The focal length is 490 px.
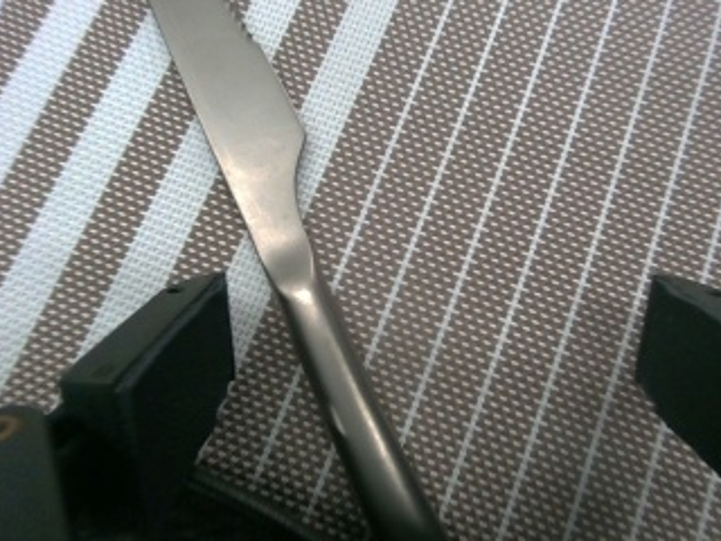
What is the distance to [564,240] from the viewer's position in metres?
0.107

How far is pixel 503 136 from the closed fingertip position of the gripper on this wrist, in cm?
4.2

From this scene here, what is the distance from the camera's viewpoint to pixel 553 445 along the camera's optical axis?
10.0 cm

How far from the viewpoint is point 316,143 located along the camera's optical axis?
0.113 m

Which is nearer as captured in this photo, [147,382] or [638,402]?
[147,382]

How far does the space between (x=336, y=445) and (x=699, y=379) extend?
0.216 feet

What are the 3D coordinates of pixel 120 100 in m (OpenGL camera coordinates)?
(-0.056, 0.040, -0.117)

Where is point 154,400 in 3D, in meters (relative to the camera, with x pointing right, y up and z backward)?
(-0.026, -0.017, -0.065)

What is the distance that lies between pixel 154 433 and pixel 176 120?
78 mm

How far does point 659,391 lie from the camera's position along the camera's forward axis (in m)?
0.080

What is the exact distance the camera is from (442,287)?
10.7cm

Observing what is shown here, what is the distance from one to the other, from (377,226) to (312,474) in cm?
5.4

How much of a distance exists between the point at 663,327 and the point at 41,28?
0.493ft

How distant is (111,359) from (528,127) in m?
0.097

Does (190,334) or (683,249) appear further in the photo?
(683,249)

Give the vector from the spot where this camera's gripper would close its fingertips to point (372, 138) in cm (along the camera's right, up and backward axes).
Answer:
(-1.2, 3.7, -0.1)

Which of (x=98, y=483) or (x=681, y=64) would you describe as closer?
(x=98, y=483)

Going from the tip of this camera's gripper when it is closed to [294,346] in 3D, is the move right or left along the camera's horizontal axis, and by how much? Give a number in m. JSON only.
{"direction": "left", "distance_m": 0.029}

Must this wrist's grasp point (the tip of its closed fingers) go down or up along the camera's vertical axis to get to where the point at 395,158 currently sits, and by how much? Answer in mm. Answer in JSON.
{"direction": "up", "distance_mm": 32}

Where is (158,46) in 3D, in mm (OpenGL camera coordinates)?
(-48, 54, -120)

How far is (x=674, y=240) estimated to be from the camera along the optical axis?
0.106m

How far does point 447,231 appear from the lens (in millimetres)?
109

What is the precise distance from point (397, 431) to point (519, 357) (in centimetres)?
3.0

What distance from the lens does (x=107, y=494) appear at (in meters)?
0.063

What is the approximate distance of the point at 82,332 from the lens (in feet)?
0.355
